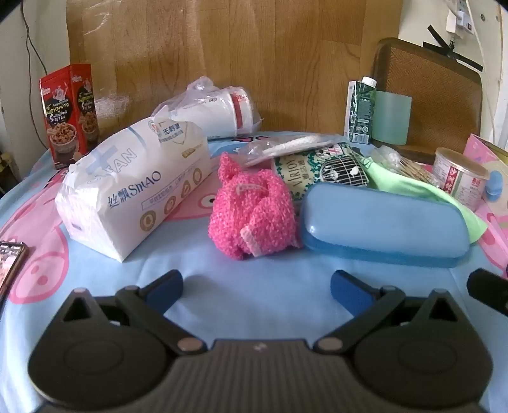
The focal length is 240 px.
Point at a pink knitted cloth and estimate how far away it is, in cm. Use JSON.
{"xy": [253, 220], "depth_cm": 13.5}
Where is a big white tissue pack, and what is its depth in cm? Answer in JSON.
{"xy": [115, 195], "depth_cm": 13.4}
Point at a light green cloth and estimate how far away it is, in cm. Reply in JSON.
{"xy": [376, 175], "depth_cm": 18.8}
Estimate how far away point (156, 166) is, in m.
0.168
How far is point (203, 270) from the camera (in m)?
0.149
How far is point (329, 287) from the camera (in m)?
0.139
